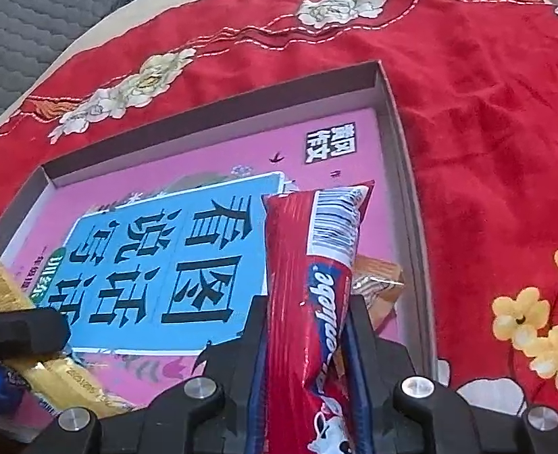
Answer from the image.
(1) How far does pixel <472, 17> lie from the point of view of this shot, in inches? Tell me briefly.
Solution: 10.7 inches, roughly.
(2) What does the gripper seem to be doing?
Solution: It seems to be picking up a wrapped snack from the box or putting it in.
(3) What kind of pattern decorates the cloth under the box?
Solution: The cloth has a floral pattern with pale and yellow flowers.
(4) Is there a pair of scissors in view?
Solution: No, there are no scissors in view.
